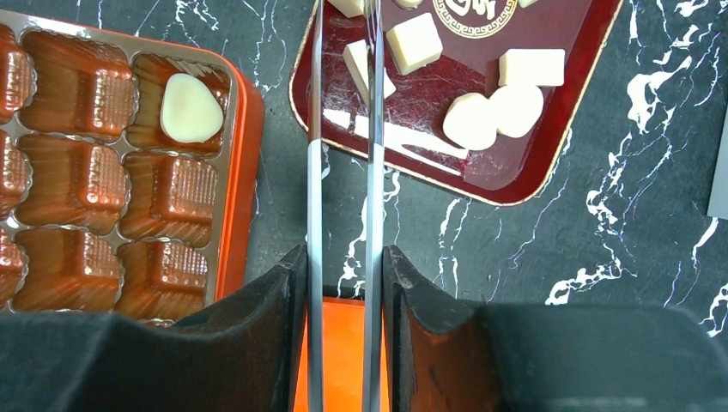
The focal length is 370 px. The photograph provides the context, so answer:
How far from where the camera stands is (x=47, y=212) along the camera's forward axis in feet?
0.583

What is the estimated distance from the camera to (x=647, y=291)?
0.278 meters

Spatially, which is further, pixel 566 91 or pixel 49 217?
pixel 566 91

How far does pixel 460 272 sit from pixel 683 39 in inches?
8.55

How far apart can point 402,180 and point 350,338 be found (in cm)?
11.3

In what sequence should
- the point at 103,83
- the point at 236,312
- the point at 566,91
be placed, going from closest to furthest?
the point at 236,312
the point at 103,83
the point at 566,91

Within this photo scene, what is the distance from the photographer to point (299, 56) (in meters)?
0.205

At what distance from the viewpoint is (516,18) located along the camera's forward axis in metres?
0.231

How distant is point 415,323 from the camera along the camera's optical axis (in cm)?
7.0

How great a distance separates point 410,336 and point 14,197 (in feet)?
0.763

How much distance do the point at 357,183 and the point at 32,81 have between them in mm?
167

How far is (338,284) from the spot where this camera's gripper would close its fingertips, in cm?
10.8

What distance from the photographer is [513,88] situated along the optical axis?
0.220 m

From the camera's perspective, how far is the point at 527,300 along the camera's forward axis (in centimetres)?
26.9

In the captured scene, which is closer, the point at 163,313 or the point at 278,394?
the point at 278,394

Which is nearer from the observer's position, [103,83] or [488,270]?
[103,83]

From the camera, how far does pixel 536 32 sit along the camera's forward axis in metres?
0.234

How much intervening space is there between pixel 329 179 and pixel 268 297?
0.155 m

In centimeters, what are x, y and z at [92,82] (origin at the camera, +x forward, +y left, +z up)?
(19.7, 14.6, 6.8)

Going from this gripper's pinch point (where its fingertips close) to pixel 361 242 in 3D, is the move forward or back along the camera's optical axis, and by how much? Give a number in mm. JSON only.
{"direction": "forward", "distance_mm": 99}

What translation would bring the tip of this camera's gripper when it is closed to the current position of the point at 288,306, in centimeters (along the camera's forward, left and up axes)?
(-4.2, 1.4, -1.0)

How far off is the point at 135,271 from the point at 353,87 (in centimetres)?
16.0

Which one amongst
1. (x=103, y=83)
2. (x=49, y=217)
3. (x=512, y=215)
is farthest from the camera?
(x=512, y=215)

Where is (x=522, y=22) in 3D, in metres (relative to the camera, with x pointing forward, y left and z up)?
(0.232, -0.099, 0.118)

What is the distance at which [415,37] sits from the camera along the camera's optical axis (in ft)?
0.698

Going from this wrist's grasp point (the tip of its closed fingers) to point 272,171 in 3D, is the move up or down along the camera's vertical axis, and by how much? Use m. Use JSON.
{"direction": "up", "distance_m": 0.042}

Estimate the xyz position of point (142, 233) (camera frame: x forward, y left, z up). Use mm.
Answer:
(182, 109, -11)
